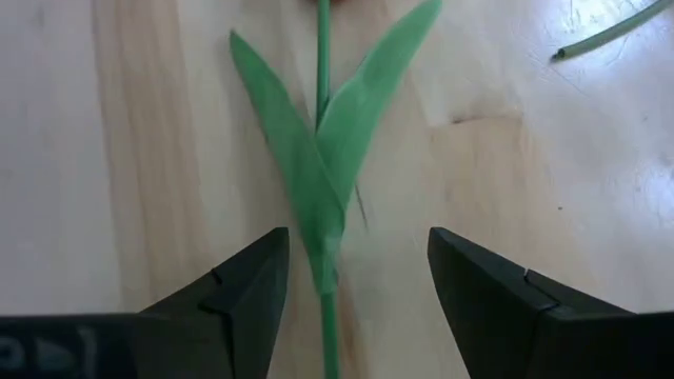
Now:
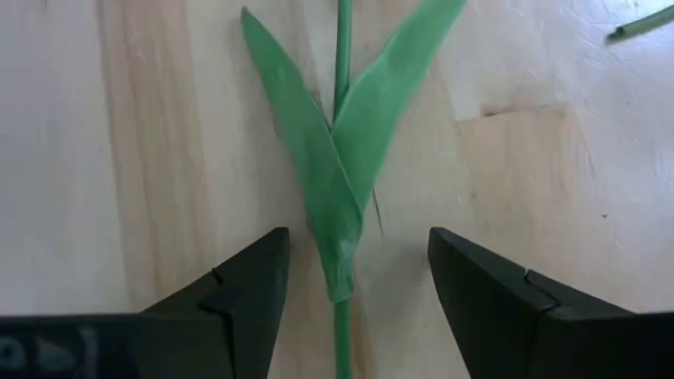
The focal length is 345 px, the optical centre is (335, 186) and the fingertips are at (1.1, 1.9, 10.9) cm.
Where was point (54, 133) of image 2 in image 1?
[49, 138]
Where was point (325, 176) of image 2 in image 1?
[310, 179]
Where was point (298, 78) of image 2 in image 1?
[284, 92]
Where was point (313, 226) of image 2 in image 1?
[300, 224]
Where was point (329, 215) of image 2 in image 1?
[314, 214]
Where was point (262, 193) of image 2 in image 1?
[252, 194]
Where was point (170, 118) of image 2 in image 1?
[163, 126]
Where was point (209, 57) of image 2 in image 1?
[200, 73]
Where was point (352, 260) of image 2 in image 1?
[337, 255]
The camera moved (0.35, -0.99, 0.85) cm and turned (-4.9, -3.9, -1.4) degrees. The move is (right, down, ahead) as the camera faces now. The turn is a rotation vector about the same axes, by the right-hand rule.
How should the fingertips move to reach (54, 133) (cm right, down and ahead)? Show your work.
In image 1: (49, 138)
Lens distortion: small
Corrected for the turn = (49, 138) rotated by (4.9, 3.9, 1.4) degrees = (84, 104)
Parallax in x = 84 - 54 = 30 px
Pixels from centre = 84 - 335 = -251 px
Depth = (focal length * move right - pixels from centre * move ahead) / parallax = (345 * 0.35 - (-251) * 0.85) / 30 = (120.75 - (-213.35)) / 30 = 334.1 / 30 = 11.1 cm
Right of the camera: about -9.2 cm
Down from the camera: about -1.7 cm
Offset = (right, down, depth) - fingertips = (-9.2, -1.7, 11.1) - (1.1, 1.9, 10.9) = (-10.3, -3.6, 0.2) cm
Between the fingers? no
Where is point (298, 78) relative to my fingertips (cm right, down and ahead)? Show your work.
In image 1: (284, 92)
Lens distortion: small
Corrected for the turn = (284, 92) rotated by (4.9, 3.9, 1.4) degrees = (309, 59)
Parallax in y = 59 - 78 = -19 px
Pixels from centre = 59 - 186 = -127 px
Depth = (focal length * move down - pixels from centre * move ahead) / parallax = (345 * (-0.99) - (-127) * 0.85) / (-19) = (-341.55 - (-107.95)) / (-19) = -233.6 / (-19) = 12.3 cm
Right of the camera = (x - centre x) * depth / focal length = (298 - 335) * 12.3 / 345 = -1.3 cm
Down from the camera = (y - centre y) * depth / focal length = (78 - 186) * 12.3 / 345 = -3.9 cm
Offset = (right, down, depth) - fingertips = (-1.3, -3.9, 12.3) - (1.1, 1.9, 10.9) = (-2.4, -5.8, 1.4) cm
Between the fingers? no
